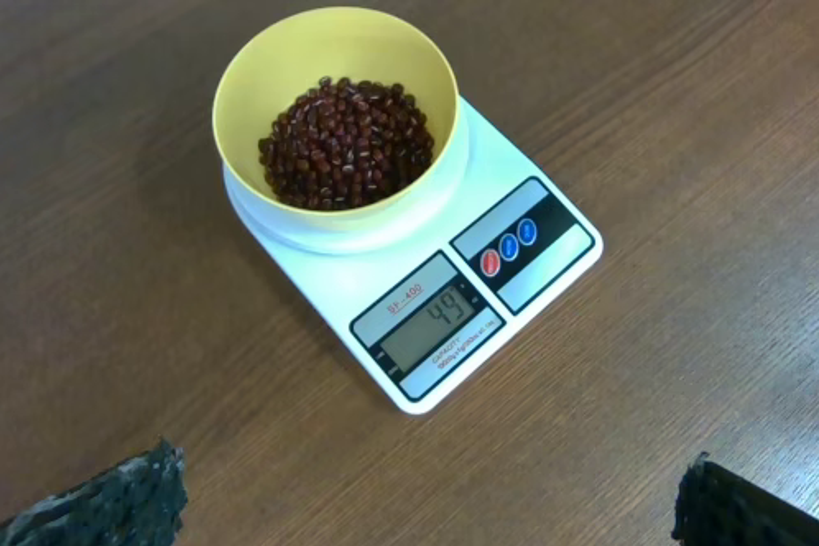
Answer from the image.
Prompt: What is the remaining forward travel for the fingers to reach the scale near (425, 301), in cm?
Response: About 19.2 centimeters.

Prompt: Which is more near to the fingers, the bean-filled bowl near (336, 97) or the red button near (490, 257)?
Response: The red button.

Prompt: I'm aiming for the blue button near (527, 227): left or right from here?
Response: Right.

Prompt: Question for the scene: gripper goes 50 centimeters ahead in its facing direction — is the blue button near (527, 227) still beyond it? Return a boolean.
Response: False

Prompt: lateral offset of the scale from the end effector's fingertips. I need it in cm.
Response: Left 0.7 centimeters.

